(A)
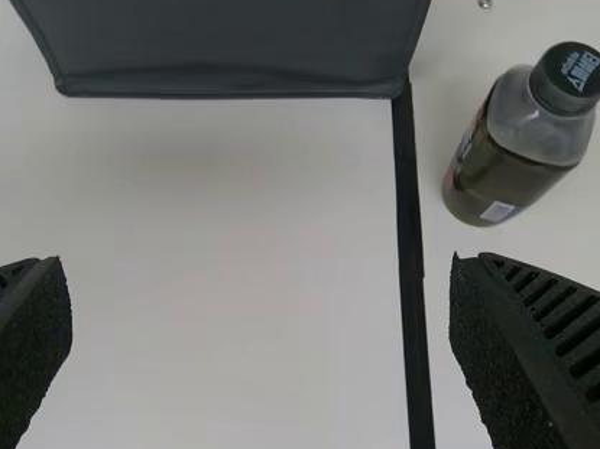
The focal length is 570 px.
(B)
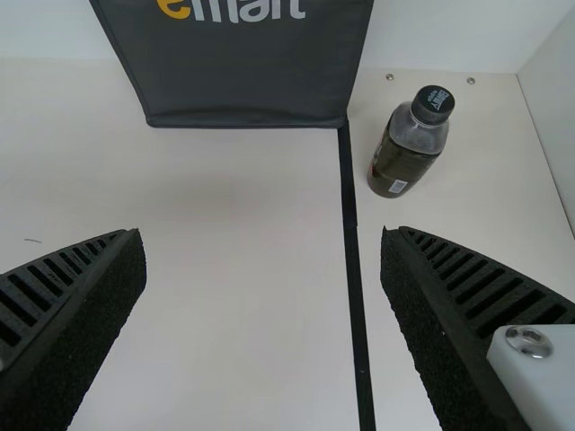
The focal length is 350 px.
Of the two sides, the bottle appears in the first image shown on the right.
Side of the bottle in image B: right.
